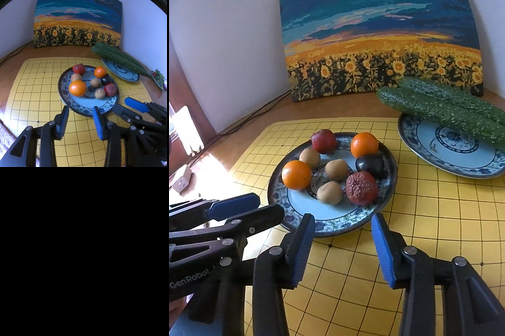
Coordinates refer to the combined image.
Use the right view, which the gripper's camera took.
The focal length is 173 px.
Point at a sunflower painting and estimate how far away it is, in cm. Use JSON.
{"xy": [380, 41], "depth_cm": 29.5}
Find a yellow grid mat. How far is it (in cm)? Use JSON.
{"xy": [441, 209], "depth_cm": 14.6}
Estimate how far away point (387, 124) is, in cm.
25.6
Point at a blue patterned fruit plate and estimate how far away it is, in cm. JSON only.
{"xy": [360, 218], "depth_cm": 15.0}
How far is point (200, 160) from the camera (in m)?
0.354
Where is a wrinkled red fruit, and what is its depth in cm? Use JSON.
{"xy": [361, 188], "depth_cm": 14.7}
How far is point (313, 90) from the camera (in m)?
0.390
